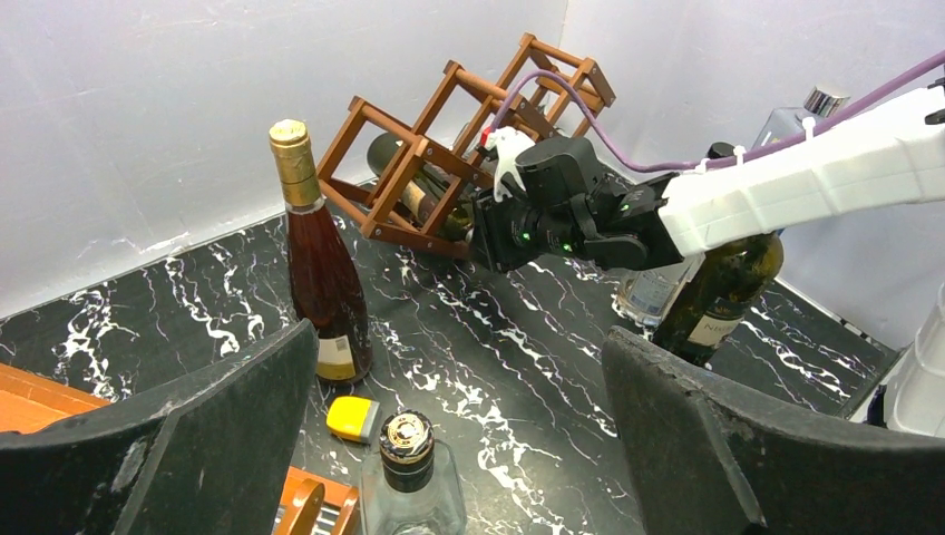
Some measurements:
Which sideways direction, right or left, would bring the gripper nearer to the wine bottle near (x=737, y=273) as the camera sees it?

Right

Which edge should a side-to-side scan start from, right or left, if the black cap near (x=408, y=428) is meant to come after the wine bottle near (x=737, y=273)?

Right

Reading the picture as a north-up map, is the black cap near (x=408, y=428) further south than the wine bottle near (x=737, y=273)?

Yes

